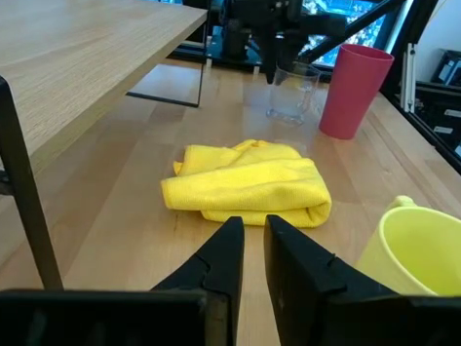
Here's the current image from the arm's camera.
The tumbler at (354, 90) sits 16.5 inches from the gripper's fingertips.
